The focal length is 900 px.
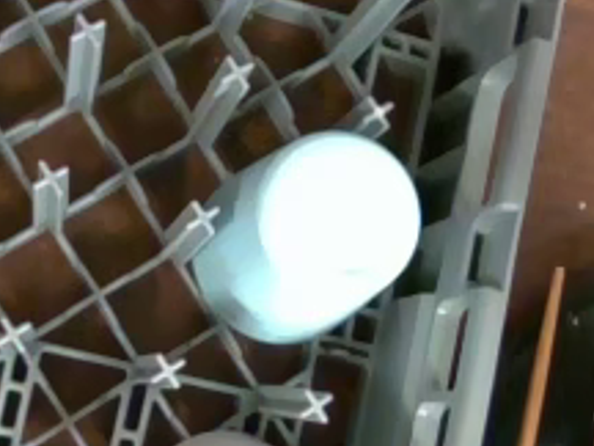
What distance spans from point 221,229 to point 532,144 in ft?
0.387

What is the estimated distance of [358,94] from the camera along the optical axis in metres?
0.419

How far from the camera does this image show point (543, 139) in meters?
0.459

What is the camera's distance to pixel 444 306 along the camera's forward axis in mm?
346

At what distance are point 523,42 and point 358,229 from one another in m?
0.113

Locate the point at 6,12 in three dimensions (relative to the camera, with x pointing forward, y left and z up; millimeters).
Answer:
(388, 126, 90)

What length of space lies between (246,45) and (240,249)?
0.431 ft

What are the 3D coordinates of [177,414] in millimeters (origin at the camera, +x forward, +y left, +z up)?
(374, 51, -82)

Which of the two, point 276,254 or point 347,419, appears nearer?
point 276,254

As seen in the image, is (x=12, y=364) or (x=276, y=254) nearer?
(x=276, y=254)

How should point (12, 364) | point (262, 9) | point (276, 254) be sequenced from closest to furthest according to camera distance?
point (276, 254), point (12, 364), point (262, 9)

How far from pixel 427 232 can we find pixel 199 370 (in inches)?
4.48

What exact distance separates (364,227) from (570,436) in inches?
7.53

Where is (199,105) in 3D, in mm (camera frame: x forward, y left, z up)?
(367, 40, 46)

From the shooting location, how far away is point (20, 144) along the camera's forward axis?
380 mm

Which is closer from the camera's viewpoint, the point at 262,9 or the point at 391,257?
the point at 391,257

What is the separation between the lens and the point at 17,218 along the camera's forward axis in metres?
0.376

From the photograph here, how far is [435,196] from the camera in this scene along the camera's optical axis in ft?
1.296

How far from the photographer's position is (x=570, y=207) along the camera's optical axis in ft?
1.499

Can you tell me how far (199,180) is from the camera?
400 mm

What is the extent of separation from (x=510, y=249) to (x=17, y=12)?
0.229m

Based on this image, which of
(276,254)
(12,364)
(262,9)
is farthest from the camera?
(262,9)

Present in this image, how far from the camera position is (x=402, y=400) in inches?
14.09
